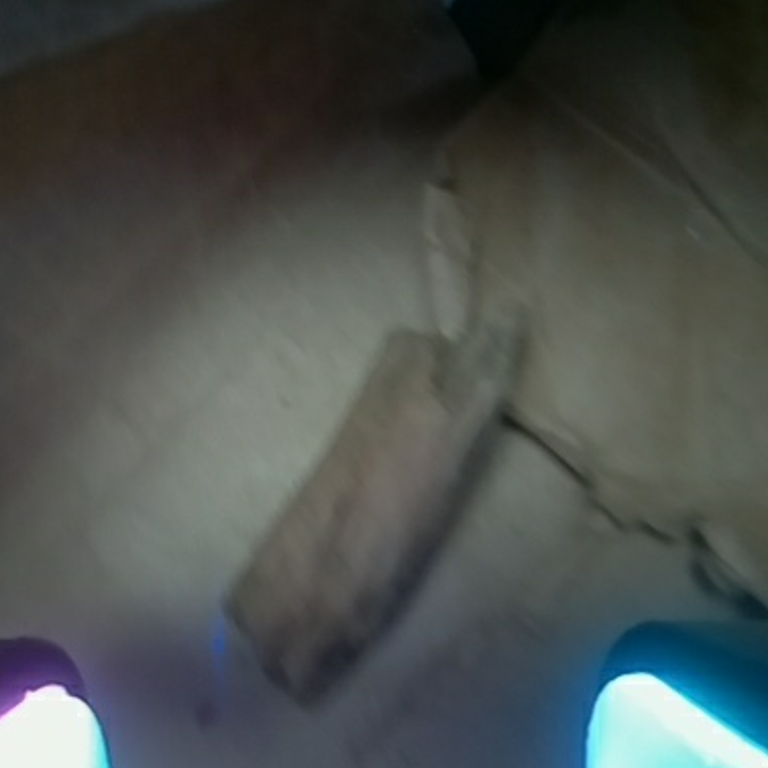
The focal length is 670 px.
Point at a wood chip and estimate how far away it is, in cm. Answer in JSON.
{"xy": [384, 508], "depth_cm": 9.5}
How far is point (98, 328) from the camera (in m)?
0.116
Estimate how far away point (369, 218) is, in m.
0.122
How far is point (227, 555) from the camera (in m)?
0.114
